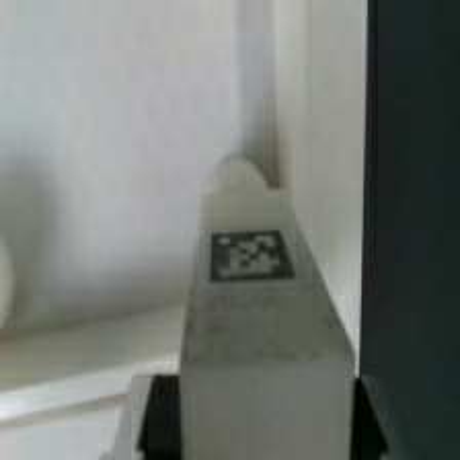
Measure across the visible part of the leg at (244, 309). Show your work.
True size: about 3.2 cm
Endpoints: (187, 309), (335, 309)
Apparent size = 335 - 187 = 148 px
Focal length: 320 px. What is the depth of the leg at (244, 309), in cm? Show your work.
Distance = focal length * true size / apparent size = 320 * 3.2 / 148 = 6.9 cm
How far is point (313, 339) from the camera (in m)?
0.064
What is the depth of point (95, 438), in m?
0.130
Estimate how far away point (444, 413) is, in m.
0.175
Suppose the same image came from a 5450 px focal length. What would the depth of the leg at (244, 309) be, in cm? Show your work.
Distance = focal length * true size / apparent size = 5450 * 3.2 / 148 = 117.8 cm
